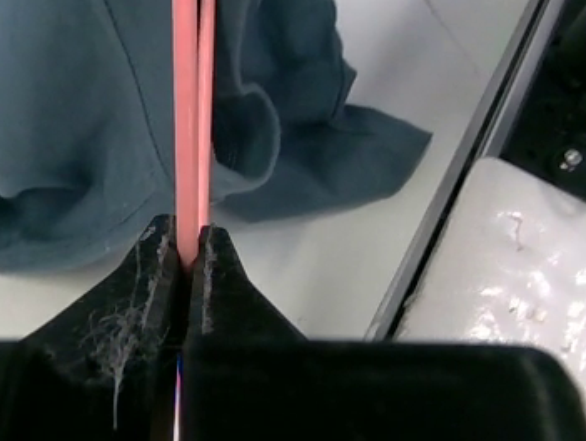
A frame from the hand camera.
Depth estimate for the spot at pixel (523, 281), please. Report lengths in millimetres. 377 millimetres
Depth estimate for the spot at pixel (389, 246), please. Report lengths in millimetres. 377 millimetres
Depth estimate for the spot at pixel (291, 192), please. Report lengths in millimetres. 358 millimetres
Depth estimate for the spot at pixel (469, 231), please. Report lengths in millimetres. 385 millimetres
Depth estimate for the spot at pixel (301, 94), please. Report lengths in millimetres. 374 millimetres
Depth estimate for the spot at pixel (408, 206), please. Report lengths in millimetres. 391 millimetres
